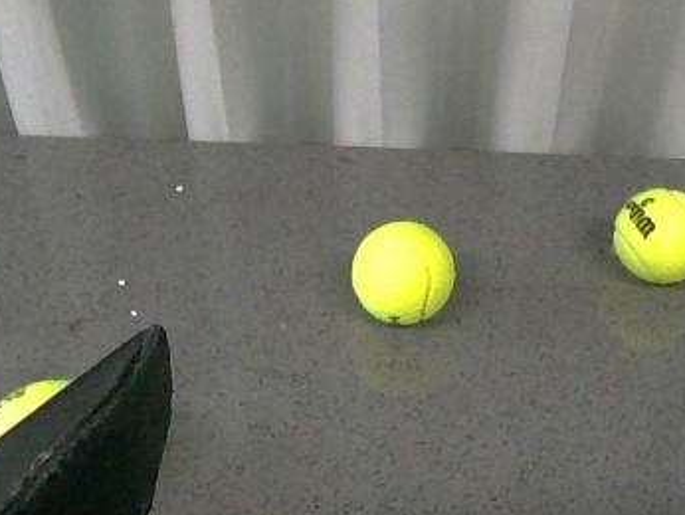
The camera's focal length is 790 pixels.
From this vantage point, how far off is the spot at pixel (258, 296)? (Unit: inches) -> Roughly 21.7 in.
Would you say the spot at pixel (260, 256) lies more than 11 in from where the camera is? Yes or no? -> yes
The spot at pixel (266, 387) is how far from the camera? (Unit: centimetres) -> I'd say 48.2 cm.
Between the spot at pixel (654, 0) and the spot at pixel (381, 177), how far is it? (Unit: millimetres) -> Roughly 275 mm in a straight line.
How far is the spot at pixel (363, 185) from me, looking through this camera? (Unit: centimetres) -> 67.2 cm from the camera.
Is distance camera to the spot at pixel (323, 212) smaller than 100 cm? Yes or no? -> yes
